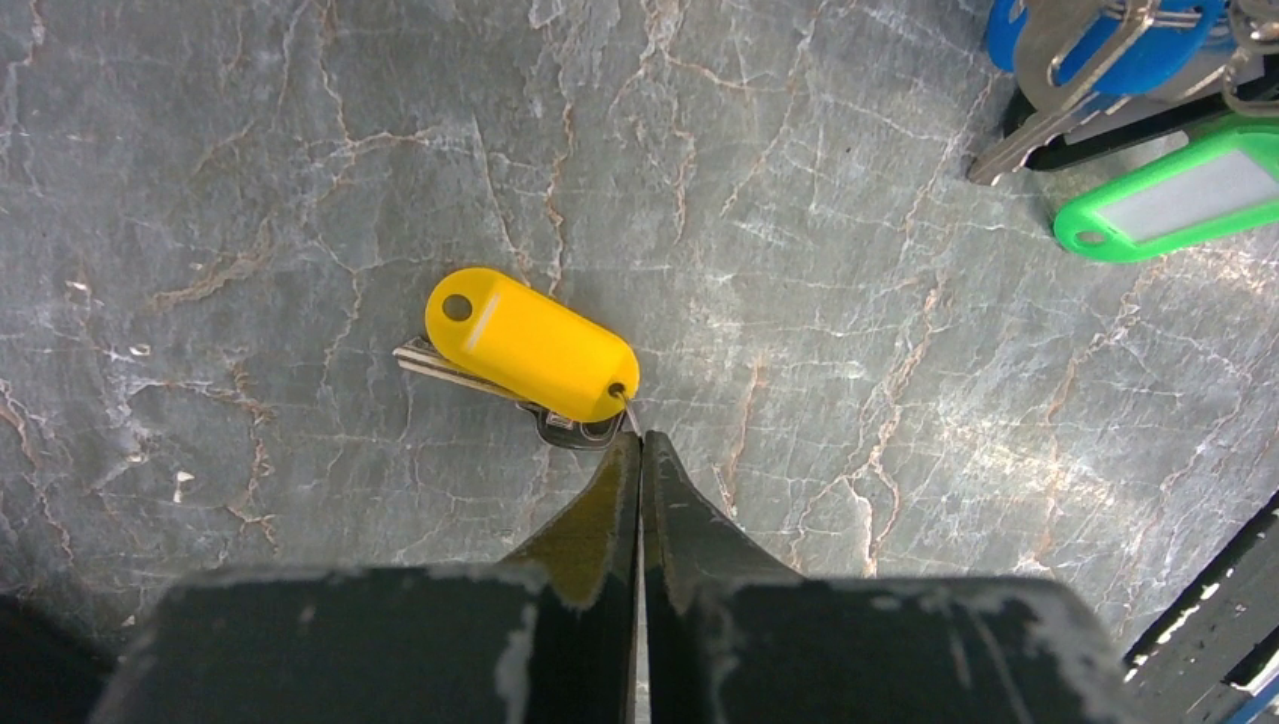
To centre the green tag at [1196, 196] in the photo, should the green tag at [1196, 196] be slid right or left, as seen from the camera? Left
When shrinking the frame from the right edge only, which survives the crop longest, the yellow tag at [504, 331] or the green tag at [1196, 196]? The yellow tag
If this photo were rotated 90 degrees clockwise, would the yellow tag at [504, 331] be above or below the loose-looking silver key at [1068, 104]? Above
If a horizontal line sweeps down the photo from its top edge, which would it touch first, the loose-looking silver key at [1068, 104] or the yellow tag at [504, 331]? The loose-looking silver key
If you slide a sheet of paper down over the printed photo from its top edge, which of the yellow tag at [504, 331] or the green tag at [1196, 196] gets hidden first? The green tag
